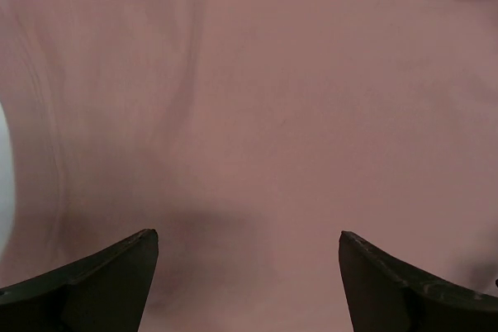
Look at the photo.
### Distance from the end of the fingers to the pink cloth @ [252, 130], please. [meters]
The straight-line distance between the gripper tips and the pink cloth @ [252, 130] is 0.113 m.

